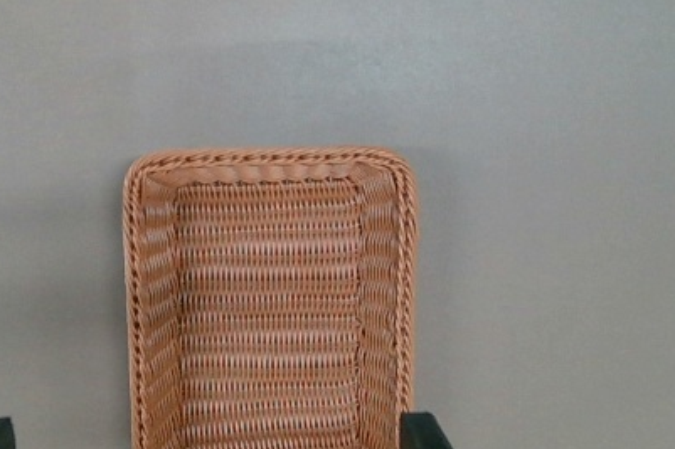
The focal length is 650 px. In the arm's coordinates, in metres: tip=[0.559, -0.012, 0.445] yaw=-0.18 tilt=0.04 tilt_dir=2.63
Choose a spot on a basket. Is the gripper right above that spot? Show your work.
Basket: pixel (271, 258)
Where the gripper would land: (252, 205)
Gap right in the picture: about 0.016 m
Gap up in the picture: about -0.049 m
Picture right, in the arm's axes = (cos(yaw), sin(yaw)) = (cos(-0.18), sin(-0.18)) = (0.984, -0.179)
Picture up, in the arm's axes = (-sin(yaw), cos(yaw)) = (0.179, 0.984)
Move = gap right * picture right + gap up * picture up = 0.016 * (0.984, -0.179) + (-0.049) * (0.179, 0.984) = (0.007, -0.051) m
Target = tip + move = (0.559, -0.012) + (0.007, -0.051) = (0.566, -0.063) m
Distance to move = sqrt(0.007^2 + (-0.051)^2) = 0.051 m
Lined up (within 0.02 m)? 0.051 >= 0.02, so no
